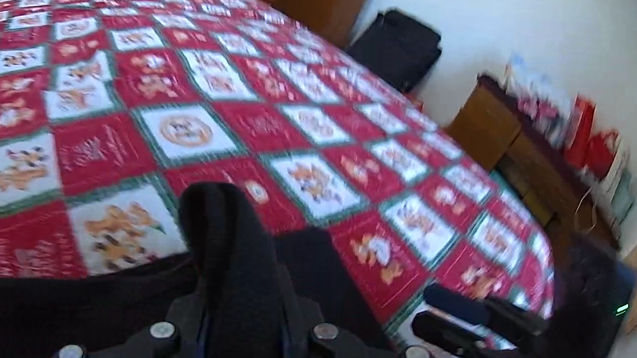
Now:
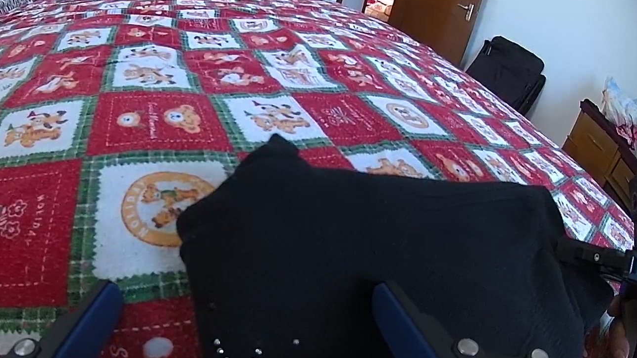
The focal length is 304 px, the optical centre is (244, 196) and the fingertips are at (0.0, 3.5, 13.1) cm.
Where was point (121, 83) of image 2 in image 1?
out of view
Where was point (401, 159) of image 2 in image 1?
[136, 202]
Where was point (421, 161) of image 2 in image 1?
[165, 200]
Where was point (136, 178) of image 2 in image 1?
out of view
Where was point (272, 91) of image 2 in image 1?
[34, 130]
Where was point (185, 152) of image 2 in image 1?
out of view
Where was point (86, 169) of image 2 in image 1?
out of view
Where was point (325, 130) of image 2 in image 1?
[64, 177]
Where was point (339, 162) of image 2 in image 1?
[55, 222]
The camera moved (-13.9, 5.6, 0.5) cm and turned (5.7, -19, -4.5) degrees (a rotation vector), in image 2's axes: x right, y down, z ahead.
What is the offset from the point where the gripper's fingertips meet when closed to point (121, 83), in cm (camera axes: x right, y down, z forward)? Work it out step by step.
Same point in image 1: out of view, so can't triangulate
Depth ≈ 25.2 cm
Right of the camera ≈ -11.4 cm
Down from the camera ≈ -10.5 cm
From the fingertips = (right, down, depth) - fingertips = (-11.4, -10.5, 25.2) - (0.0, 3.5, 13.1) = (-11.4, -14.0, 12.1) cm
Would closing now pinch that exact spot? no
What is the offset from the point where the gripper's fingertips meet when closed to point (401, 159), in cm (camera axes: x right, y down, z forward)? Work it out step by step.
Same point in image 1: (136, 202)
Lens distortion: too large to triangulate
Depth ≈ 23.1 cm
Right of the camera ≈ 13.3 cm
Down from the camera ≈ -3.1 cm
From the fingertips = (right, down, depth) - fingertips = (13.3, -3.1, 23.1) - (0.0, 3.5, 13.1) = (13.3, -6.6, 10.0) cm
Would closing now pinch that exact spot? no
